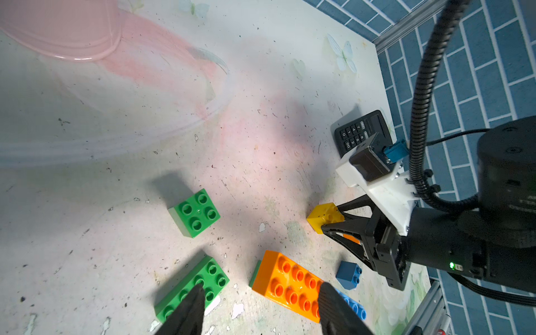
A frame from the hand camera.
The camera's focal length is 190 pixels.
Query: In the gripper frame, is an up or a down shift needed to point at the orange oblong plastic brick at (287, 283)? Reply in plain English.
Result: It's down.
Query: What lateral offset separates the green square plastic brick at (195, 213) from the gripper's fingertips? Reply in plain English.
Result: 6.0 centimetres left, approximately.
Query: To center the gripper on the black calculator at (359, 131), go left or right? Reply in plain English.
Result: Easy: right.
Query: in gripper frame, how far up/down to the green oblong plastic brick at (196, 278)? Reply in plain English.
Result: The gripper should go 7.3 centimetres down.
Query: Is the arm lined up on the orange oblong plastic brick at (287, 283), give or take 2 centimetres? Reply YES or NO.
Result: NO.
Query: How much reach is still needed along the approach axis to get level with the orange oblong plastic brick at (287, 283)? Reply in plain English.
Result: 3.3 centimetres from the fingertips.
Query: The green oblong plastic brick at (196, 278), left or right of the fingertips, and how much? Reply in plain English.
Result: Roughly 6.3 centimetres left.
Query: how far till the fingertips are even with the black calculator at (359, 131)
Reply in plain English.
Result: 33.7 centimetres or so.
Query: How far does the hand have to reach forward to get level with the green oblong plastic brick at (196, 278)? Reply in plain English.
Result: 5.9 centimetres ahead.
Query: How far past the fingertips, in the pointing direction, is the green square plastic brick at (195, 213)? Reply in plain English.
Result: Something like 7.8 centimetres.
